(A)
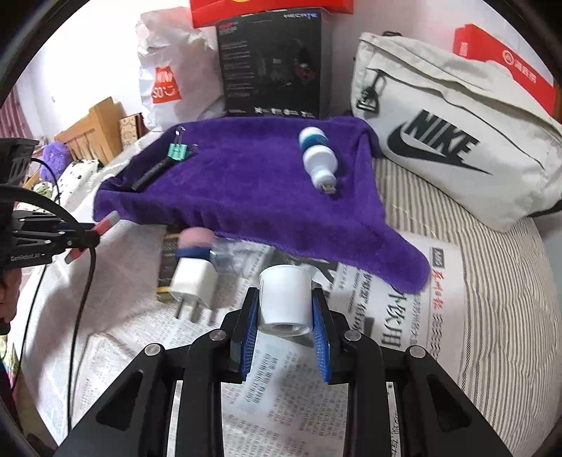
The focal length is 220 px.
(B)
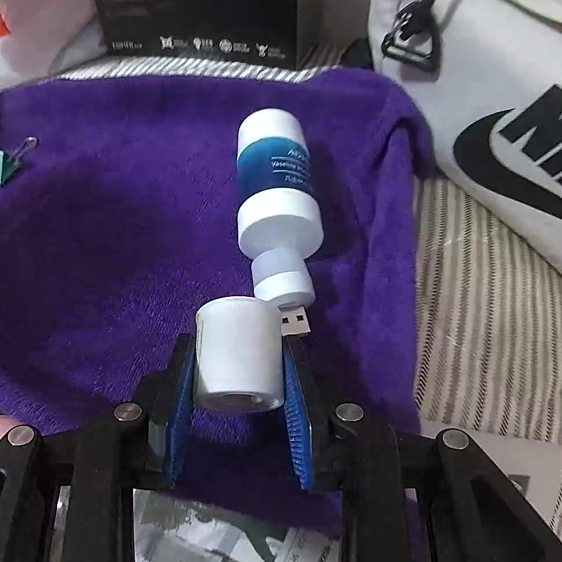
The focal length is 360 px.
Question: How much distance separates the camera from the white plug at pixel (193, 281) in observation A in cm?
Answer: 13.6cm

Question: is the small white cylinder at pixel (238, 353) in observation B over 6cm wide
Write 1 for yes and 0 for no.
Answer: 0

